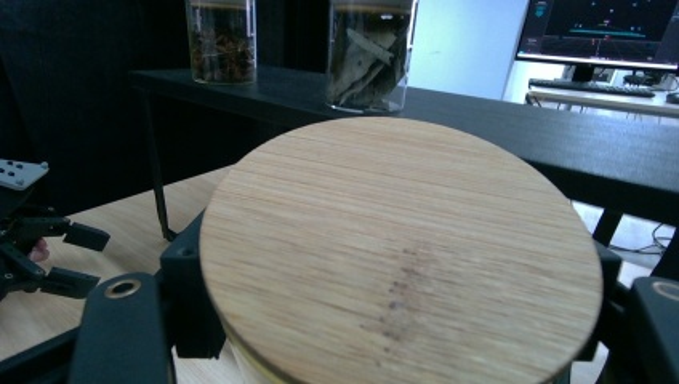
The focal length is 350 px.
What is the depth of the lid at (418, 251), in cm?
6.8
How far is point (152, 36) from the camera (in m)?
1.195
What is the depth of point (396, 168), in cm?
8.7
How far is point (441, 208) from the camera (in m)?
0.076
